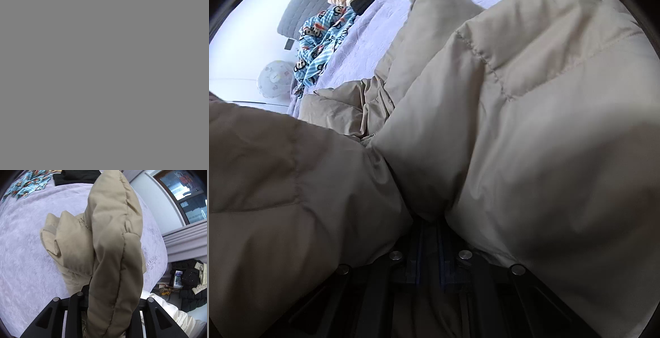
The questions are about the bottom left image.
<question>So how far away from us is the spot at pixel (42, 251) in this picture?</question>
<answer>262 millimeters</answer>
<question>So how far away from us is the spot at pixel (48, 301) in this picture?</question>
<answer>226 millimeters</answer>
<question>So how far away from us is the spot at pixel (156, 279) in this picture?</question>
<answer>554 millimeters</answer>
<question>So how far away from us is the spot at pixel (154, 242) in this picture?</question>
<answer>605 millimeters</answer>
<question>So how far away from us is the spot at pixel (171, 276) in this picture?</question>
<answer>1017 millimeters</answer>
<question>So how far away from us is the spot at pixel (137, 195) in this picture?</question>
<answer>671 millimeters</answer>
<question>Can you tell how far the spot at pixel (164, 238) is from the camera?</question>
<answer>951 millimeters</answer>
